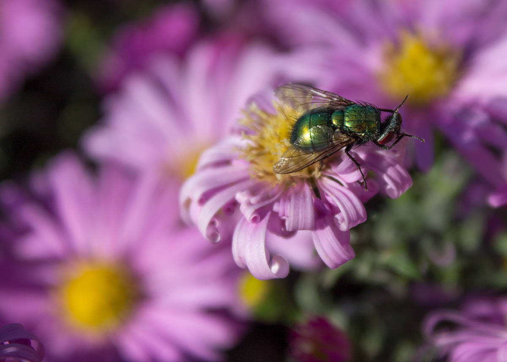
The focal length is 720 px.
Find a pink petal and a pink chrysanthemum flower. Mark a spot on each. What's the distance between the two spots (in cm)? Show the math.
Pink petal: pixel (73, 197), depth: about 7.2 cm
Pink chrysanthemum flower: pixel (189, 112), depth: about 7.8 cm
Difference in the image plane: about 1.4 cm
Depth difference = 7.8 - 7.2 = 0.6 cm
Straight-line distance = sqrt(difference in the image plane^2 + depth difference^2) = sqrt(1.4^2 + 0.6^2) = 1.5 cm
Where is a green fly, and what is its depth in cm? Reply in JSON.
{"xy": [332, 126], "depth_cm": 5.1}
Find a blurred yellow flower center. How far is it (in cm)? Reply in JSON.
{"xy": [419, 70], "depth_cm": 6.2}
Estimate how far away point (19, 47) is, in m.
0.084
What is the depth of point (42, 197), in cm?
7.5
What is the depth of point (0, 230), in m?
0.070
